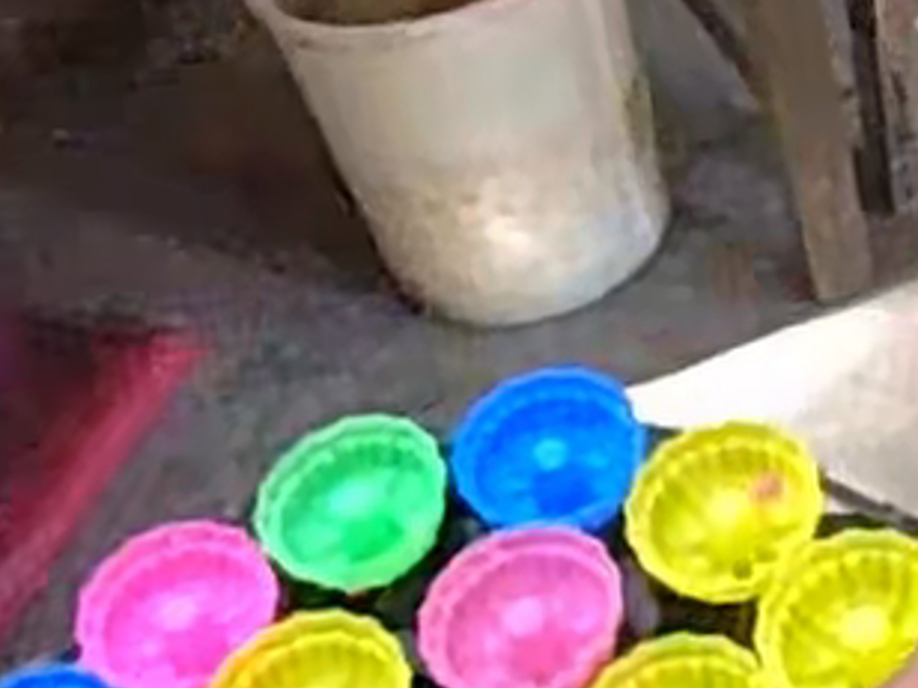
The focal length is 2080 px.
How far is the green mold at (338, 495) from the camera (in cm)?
70.4
